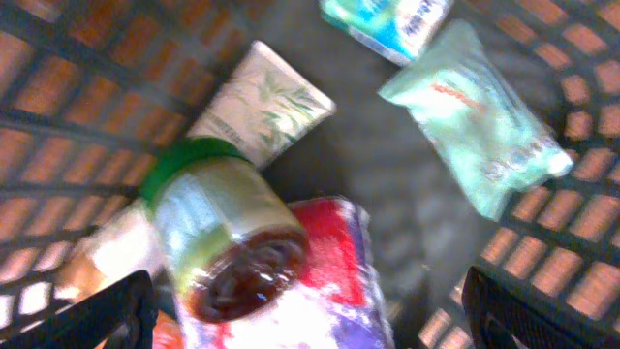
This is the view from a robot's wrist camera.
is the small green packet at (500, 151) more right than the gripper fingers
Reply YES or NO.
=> YES
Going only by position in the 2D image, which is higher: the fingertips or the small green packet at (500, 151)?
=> In the 2D image, the small green packet at (500, 151) appears higher than the fingertips.
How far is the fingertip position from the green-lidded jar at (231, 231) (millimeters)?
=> 52 mm from the fingertips.
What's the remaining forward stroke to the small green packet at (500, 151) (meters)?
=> Roughly 0.114 m.
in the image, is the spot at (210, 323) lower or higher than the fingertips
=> The spot at (210, 323) is lower in the image.
